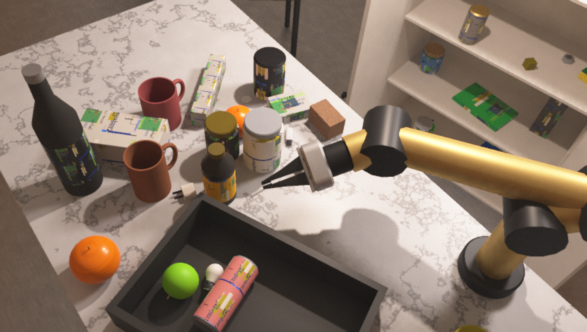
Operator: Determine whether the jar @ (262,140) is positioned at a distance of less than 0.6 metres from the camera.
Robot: No
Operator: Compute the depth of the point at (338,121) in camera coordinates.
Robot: 1.10 metres or so.
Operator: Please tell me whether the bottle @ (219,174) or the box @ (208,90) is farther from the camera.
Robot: Looks like the box.
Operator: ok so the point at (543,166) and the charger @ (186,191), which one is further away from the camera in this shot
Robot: It would be the charger @ (186,191).
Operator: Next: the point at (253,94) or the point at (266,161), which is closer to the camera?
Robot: Going with the point at (266,161).
